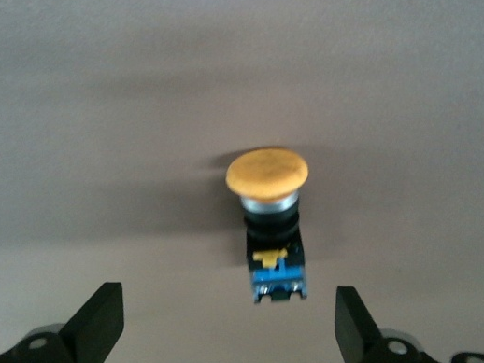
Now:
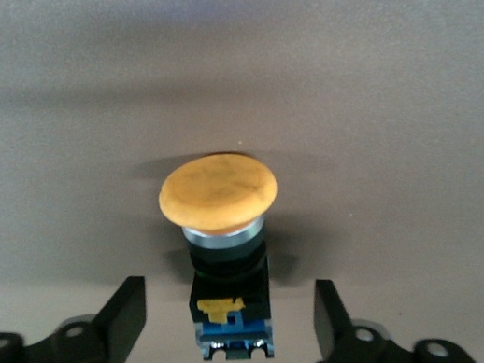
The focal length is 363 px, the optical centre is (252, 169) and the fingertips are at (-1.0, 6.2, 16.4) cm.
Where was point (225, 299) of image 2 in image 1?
[274, 250]
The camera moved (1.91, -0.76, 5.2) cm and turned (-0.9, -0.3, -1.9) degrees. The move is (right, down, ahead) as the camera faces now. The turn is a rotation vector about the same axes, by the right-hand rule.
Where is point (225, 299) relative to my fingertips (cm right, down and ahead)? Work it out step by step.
Match in image 1: (274, 250)
Lens distortion: small
Corrected for the turn = (274, 250) rotated by (0.9, 0.3, 1.9) degrees = (273, 245)
Shift in y = 245 - 299 = -54 px
Pixels from centre = 245 - 169 = 76 px
Depth = (focal length * move down - pixels from centre * move ahead) / shift = (363 * (-0.76) - 76 * 5.2) / (-54) = (-275.88 - 395.2) / (-54) = -671.08 / (-54) = 12.4 cm
Right of the camera = (x - centre x) * depth / focal length = (225 - 252) * 12.4 / 363 = -0.9 cm
Down from the camera = (y - centre y) * depth / focal length = (299 - 169) * 12.4 / 363 = 4.4 cm
Offset = (right, down, depth) - fingertips = (-0.9, 4.4, 12.4) - (-1.0, 6.2, 16.4) = (0.1, -1.8, -4.0) cm
Would closing now pinch that exact spot? no
